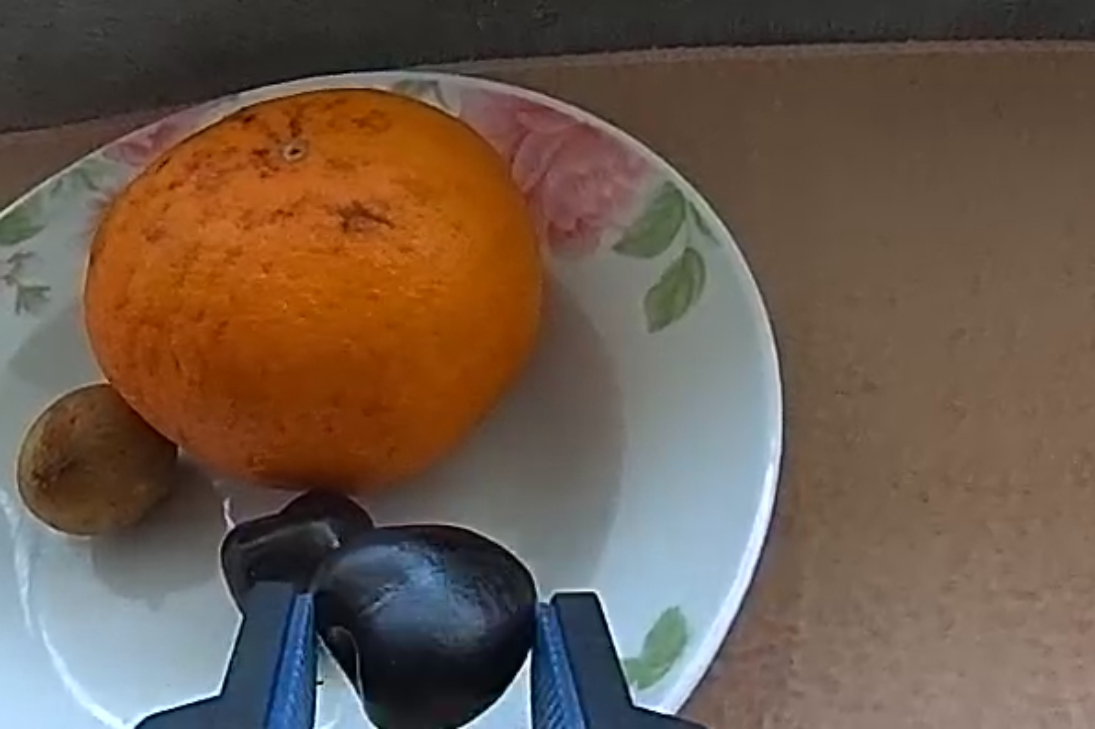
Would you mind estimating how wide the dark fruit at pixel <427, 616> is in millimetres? approximately 22 millimeters
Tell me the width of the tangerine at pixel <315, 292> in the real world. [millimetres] approximately 67 millimeters
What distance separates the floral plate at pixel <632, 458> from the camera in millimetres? approximately 169 millimeters
